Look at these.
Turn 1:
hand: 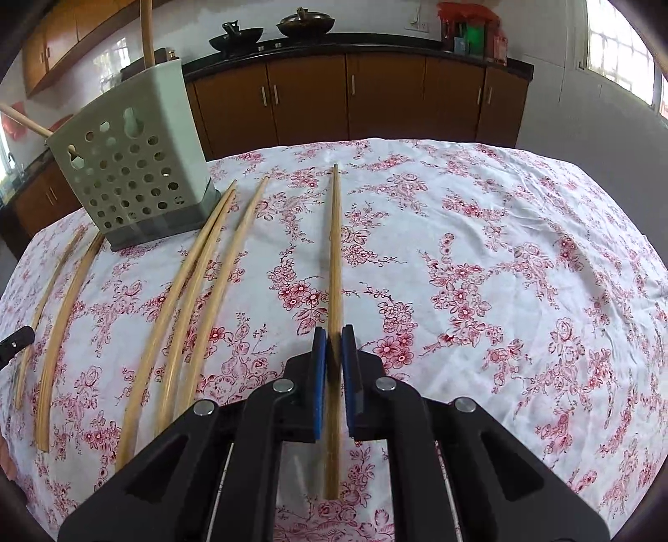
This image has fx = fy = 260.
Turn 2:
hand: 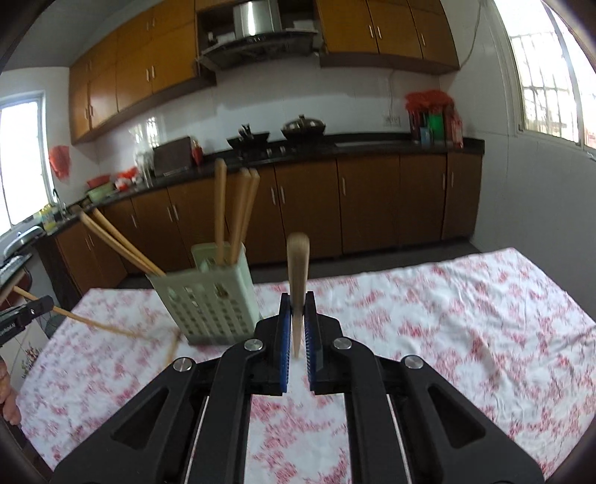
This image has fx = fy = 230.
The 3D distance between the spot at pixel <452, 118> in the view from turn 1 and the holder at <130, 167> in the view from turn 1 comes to 58.9 inches.
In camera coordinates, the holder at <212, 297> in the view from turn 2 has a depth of 10.3 inches.
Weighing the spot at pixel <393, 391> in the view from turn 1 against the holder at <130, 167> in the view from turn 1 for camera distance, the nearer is the spot at pixel <393, 391> in the view from turn 1.
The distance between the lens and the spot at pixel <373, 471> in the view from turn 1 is 3.3 inches.
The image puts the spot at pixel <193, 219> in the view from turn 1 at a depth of 7.5 inches.
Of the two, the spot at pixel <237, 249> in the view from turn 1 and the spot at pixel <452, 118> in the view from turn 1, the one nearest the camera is the spot at pixel <237, 249> in the view from turn 1.
